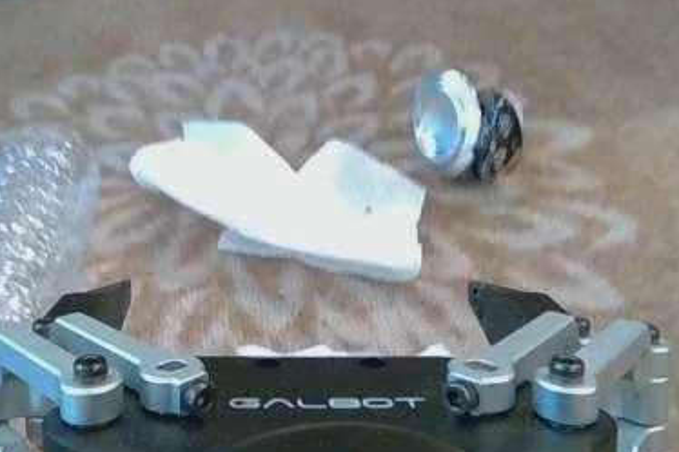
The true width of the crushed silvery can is 7.0 centimeters.
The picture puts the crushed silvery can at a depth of 41.6 centimeters.
